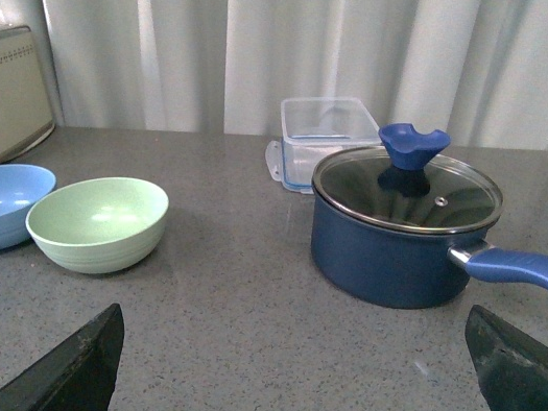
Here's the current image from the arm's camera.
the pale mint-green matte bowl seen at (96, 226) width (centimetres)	12.9
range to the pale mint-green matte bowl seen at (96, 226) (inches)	18.3
